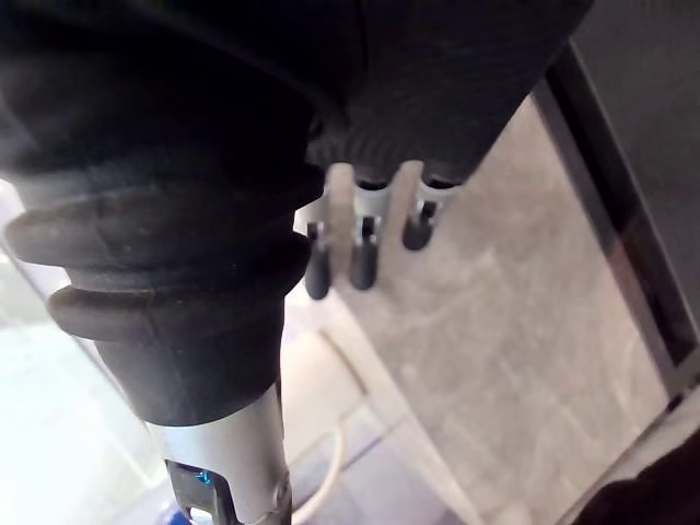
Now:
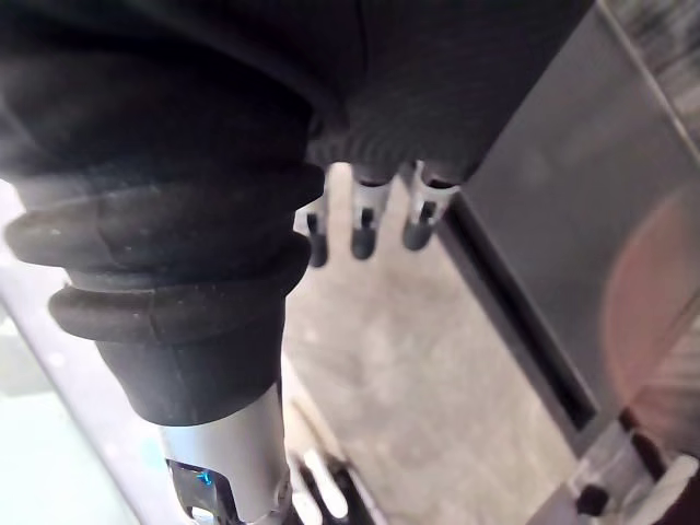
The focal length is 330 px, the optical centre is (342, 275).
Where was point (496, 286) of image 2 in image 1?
[604, 183]
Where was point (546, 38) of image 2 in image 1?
on the gripper
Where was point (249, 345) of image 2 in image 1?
on the gripper
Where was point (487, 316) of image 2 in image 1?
[590, 224]
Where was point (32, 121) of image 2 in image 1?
on the gripper
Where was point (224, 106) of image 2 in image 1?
on the gripper
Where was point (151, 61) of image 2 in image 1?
on the gripper
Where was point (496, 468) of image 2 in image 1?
[581, 410]
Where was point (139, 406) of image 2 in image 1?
on the gripper
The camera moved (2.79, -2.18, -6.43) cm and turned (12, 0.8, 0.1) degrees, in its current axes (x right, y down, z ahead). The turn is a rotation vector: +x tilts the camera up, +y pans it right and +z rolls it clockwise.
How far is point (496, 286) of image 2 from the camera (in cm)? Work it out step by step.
Same point in image 1: (604, 183)
Lens distortion: small
Corrected for the turn = (604, 183) rotated by (-12, -0.8, -0.1) degrees = (588, 255)
Parallax in x = 588 - 496 = 92 px
Pixels from centre = 588 - 342 = 246 px
Depth = (focal length * move right - pixels from centre * move ahead) / parallax = (330 * 2.79 - 246 * (-6.43)) / 92 = (920.7 - (-1581.78)) / 92 = 2502.48 / 92 = 27.2 cm
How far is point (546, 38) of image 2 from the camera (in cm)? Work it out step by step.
Same point in image 1: it moves with the camera, so can't triangulate
Depth by eye ~ 5.6 cm
